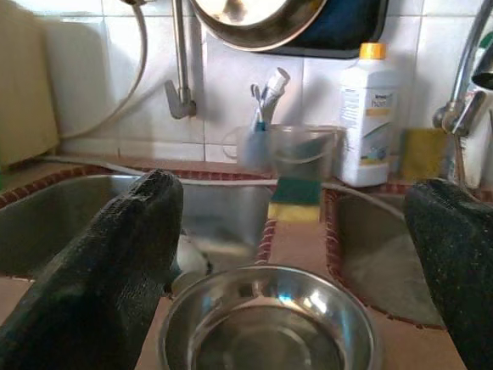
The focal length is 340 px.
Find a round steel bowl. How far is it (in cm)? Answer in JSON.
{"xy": [266, 321], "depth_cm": 27.0}
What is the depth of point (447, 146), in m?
0.576
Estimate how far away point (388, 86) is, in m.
0.517
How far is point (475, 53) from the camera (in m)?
0.526
